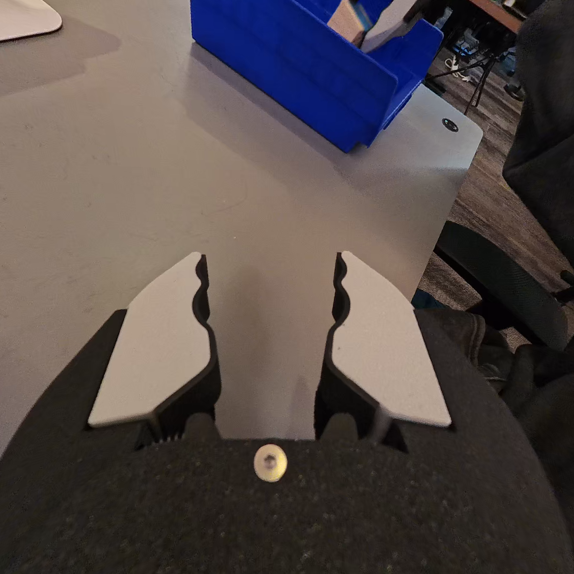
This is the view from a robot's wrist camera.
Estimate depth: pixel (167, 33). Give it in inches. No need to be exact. 13 in
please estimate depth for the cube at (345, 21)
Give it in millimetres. 296 mm
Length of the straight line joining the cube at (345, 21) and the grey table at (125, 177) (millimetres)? 298 mm
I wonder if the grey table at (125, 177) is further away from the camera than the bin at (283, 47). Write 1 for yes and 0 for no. 0
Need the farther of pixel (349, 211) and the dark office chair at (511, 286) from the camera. The dark office chair at (511, 286)
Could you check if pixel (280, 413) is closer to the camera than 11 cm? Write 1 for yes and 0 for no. 0
